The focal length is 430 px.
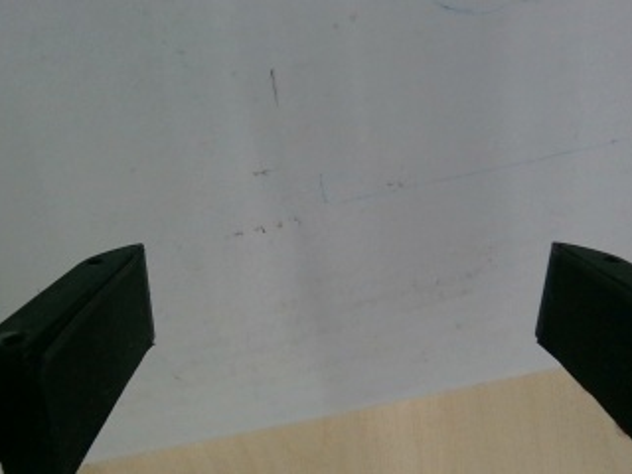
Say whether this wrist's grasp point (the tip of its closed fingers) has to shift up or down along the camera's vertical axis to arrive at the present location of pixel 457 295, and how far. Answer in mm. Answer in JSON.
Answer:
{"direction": "down", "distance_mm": 25}

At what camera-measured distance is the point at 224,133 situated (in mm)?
196

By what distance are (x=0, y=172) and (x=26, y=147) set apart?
0.69 inches

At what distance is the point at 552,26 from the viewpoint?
0.646 feet

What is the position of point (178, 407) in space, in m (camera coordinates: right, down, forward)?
(-0.076, 0.094, 0.235)

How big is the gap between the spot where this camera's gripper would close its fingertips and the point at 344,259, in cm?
10.7

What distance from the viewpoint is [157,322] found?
0.219m

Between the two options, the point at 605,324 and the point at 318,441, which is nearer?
the point at 605,324

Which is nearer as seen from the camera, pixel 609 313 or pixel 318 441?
pixel 609 313

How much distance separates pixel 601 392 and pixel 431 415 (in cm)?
19.0

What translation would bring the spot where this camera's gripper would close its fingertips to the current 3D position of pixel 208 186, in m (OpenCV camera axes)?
(-0.057, -0.030, 0.089)

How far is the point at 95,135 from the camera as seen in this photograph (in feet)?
0.625

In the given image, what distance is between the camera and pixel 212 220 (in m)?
0.207

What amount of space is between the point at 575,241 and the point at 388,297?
0.103 metres

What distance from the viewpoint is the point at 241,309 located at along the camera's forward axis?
22.2cm

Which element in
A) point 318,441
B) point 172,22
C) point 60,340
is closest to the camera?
point 60,340

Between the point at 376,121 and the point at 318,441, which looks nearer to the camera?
the point at 376,121

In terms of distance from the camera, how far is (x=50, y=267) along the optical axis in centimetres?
20.6

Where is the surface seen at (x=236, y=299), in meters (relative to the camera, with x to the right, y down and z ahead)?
(-0.041, 0.032, 0.220)

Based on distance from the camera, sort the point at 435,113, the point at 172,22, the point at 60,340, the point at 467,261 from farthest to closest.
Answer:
the point at 467,261, the point at 435,113, the point at 172,22, the point at 60,340

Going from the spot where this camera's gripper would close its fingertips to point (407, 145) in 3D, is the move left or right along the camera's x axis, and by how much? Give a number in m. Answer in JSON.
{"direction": "right", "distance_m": 0.038}

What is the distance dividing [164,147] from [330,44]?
88mm

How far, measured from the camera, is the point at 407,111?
0.201m

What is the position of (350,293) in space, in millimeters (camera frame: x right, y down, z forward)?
(18, 29, 225)

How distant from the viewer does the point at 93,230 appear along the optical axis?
0.664ft

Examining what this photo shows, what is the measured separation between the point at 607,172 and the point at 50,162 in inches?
10.64

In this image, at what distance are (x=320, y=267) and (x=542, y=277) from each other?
12.0 centimetres
